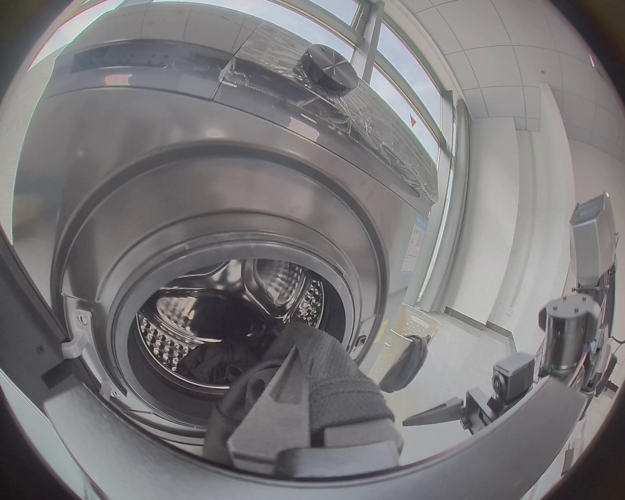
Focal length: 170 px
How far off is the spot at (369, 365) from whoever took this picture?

333 mm.

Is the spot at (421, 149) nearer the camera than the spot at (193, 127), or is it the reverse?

The spot at (193, 127).

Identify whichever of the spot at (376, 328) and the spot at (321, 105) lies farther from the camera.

The spot at (376, 328).

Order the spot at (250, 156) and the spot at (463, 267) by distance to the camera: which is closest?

The spot at (250, 156).

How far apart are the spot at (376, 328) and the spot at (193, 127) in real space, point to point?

372 mm.

